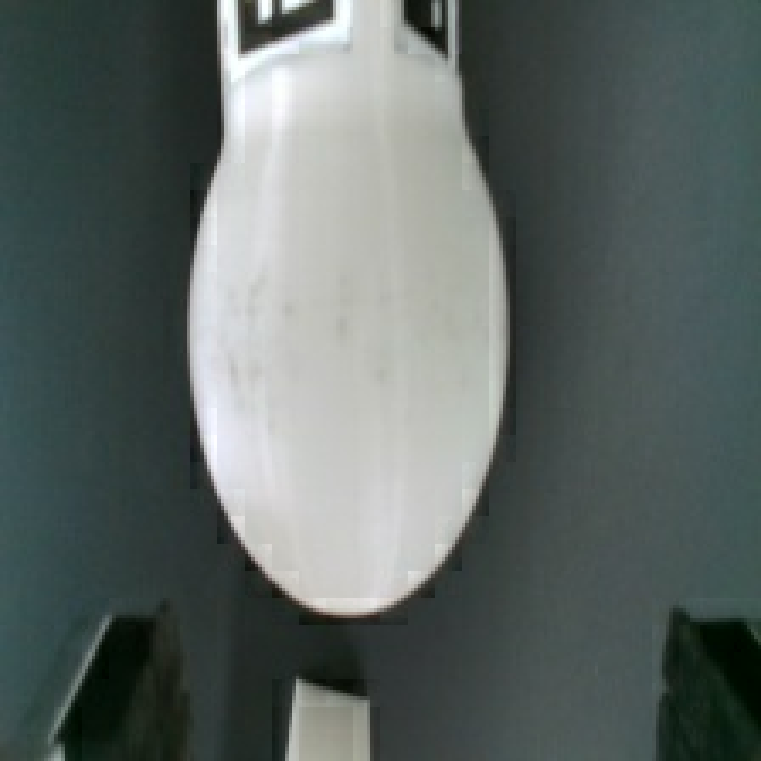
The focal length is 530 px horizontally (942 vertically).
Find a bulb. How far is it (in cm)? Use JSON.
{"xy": [348, 327], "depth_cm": 8.8}
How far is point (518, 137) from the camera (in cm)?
13.4
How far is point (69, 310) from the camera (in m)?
0.13
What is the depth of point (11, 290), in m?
0.13
